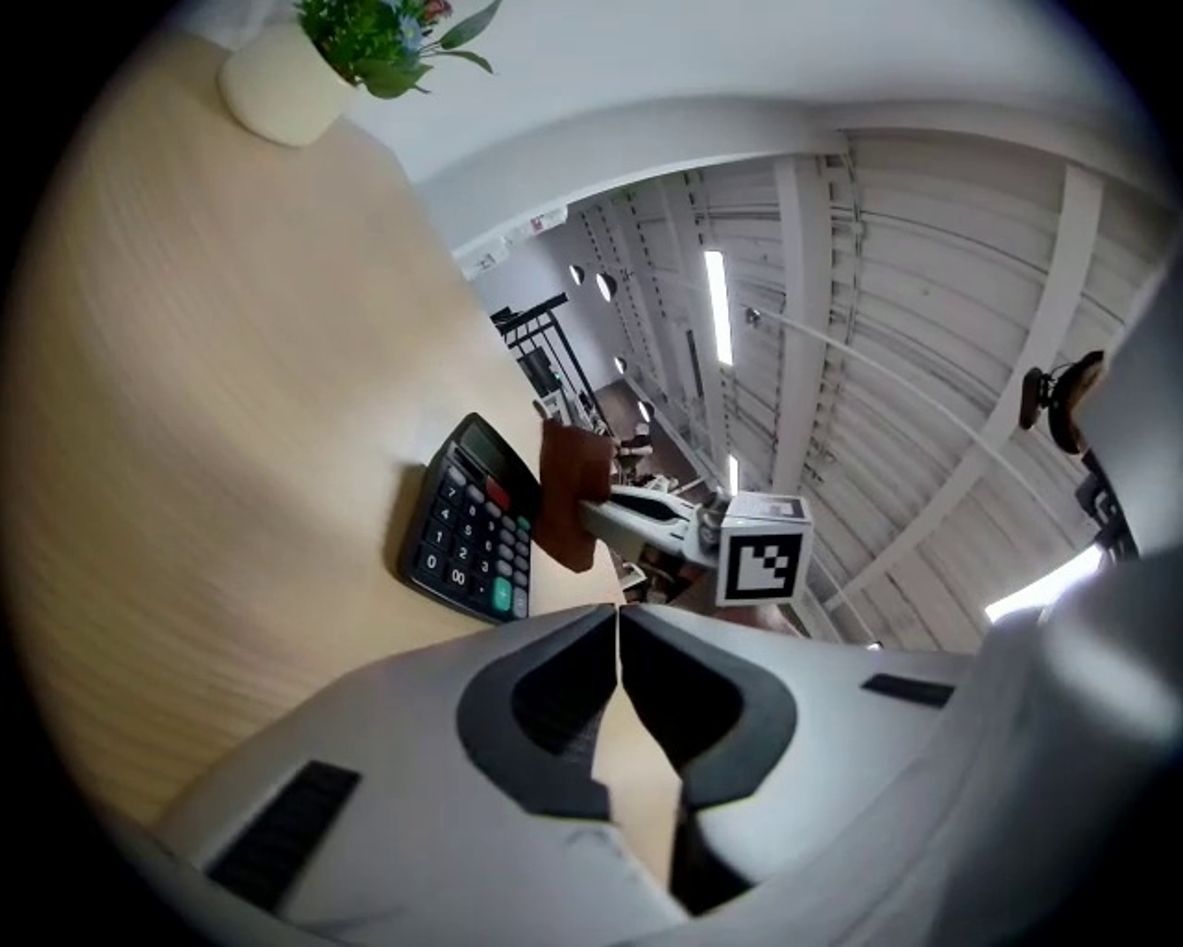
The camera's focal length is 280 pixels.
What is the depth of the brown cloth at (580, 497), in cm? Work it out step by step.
Physical size ≈ 6.3 cm
Opposite edges: (541, 494), (606, 500)
Apparent size = √((606 − 541)² + (500 − 494)²) = 65 px
Depth = focal length × physical size ÷ apparent size = 280 × 6.3 ÷ 65 = 27.1 cm
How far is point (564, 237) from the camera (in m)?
4.231
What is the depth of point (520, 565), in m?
0.230
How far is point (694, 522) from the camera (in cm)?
21.0
